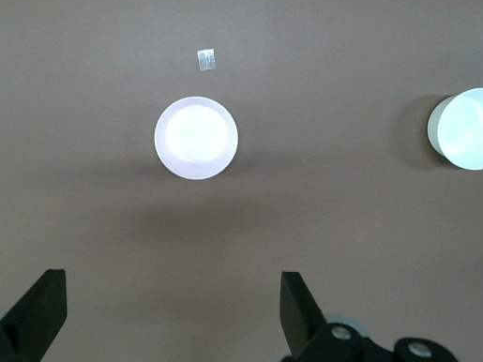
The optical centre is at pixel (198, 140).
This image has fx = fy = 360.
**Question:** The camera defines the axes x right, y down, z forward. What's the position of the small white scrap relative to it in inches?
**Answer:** (0.5, -5.0, 21.6)

